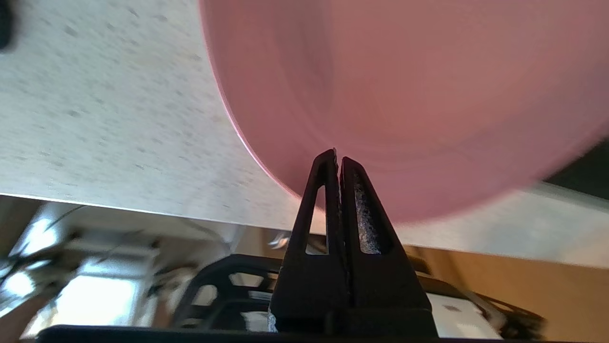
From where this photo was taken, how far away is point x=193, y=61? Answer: ~5.7in
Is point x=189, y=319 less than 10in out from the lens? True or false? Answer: false
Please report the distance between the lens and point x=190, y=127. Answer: ~6.7in
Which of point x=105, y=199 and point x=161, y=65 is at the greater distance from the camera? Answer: point x=105, y=199
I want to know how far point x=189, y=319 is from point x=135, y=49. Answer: ~11.1in
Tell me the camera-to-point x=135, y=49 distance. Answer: ~5.4in
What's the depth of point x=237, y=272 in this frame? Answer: ~12.9in
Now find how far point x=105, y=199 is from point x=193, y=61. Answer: ~4.7in
